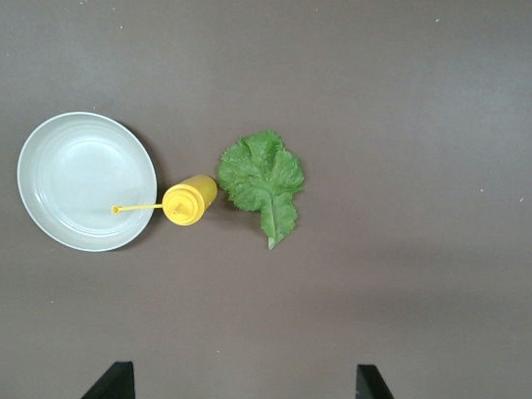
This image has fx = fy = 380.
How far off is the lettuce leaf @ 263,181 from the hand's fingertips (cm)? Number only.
41.2
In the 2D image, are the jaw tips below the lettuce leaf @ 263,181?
yes
